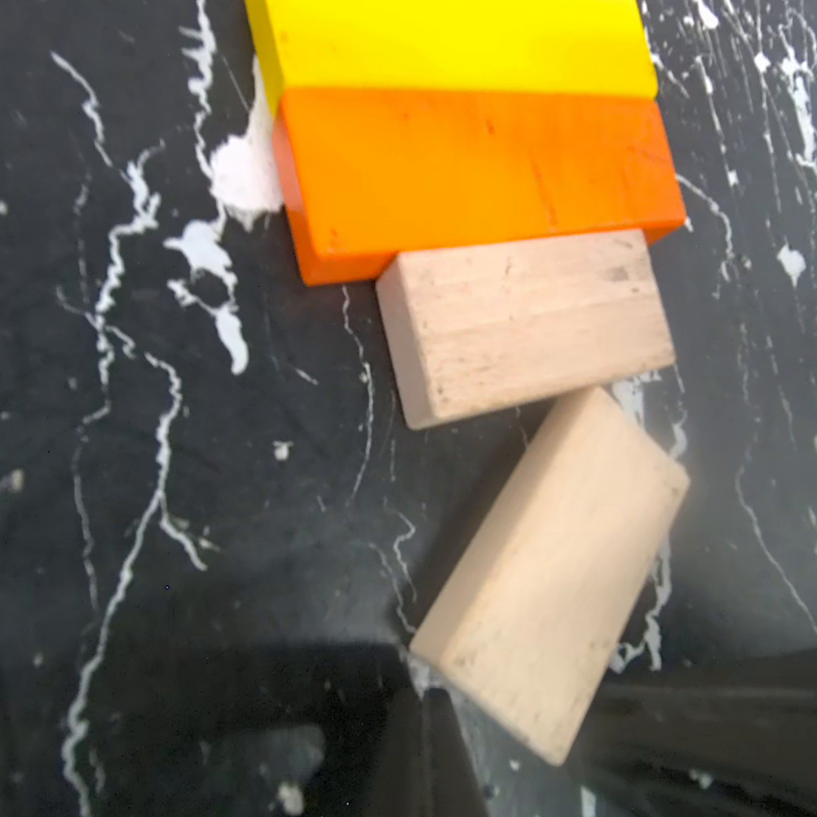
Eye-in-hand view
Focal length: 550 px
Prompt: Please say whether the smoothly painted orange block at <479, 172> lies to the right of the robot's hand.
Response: yes

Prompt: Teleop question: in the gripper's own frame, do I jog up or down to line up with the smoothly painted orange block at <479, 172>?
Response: up

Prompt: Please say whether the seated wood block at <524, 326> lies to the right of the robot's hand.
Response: yes

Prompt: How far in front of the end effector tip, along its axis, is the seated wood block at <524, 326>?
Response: ~0.037 metres

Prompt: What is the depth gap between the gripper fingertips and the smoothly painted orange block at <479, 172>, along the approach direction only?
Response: ~0.049 metres

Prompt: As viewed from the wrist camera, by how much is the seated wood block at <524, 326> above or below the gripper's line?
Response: up 0.054 metres

